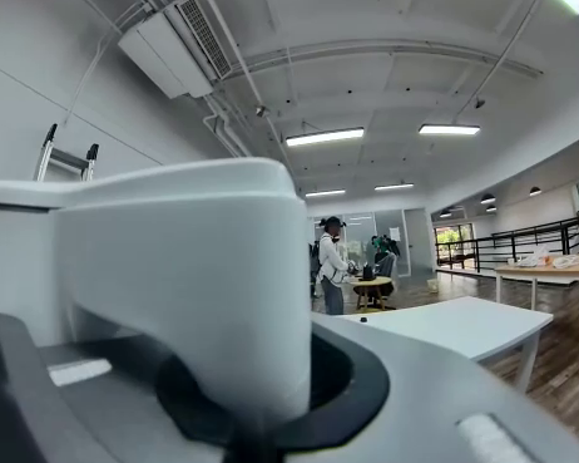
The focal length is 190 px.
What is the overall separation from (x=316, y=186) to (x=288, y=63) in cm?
459.6

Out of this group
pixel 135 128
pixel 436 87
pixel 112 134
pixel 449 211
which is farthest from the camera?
pixel 449 211

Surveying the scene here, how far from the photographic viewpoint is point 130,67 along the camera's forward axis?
1157 mm

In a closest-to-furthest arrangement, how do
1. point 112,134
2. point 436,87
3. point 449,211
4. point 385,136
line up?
1. point 112,134
2. point 436,87
3. point 385,136
4. point 449,211

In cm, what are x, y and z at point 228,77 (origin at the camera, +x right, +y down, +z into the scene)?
(-76.9, -196.2, 189.8)

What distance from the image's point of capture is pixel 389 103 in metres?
2.717

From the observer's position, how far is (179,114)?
198.6 cm

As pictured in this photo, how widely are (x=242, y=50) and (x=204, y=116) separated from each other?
4.080 ft

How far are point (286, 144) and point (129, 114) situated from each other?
3342 millimetres

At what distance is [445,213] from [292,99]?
6.063 meters

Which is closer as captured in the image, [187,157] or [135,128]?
[135,128]

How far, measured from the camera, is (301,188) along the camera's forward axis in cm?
630.1

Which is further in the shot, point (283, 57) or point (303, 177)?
point (303, 177)

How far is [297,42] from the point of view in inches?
58.62

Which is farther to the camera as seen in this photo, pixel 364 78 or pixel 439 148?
pixel 439 148

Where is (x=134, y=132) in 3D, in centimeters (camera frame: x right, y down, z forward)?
(-152.1, -95.0, 137.7)

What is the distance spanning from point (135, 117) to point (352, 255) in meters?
6.214

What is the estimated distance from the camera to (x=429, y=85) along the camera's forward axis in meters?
2.185

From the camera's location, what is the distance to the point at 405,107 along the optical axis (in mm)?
2777

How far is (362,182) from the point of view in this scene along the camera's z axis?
5.960 metres

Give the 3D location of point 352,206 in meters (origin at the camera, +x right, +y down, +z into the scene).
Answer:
(2.096, -0.811, 6.051)

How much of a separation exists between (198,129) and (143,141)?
109.4 cm

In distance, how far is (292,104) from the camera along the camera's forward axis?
2.795 meters
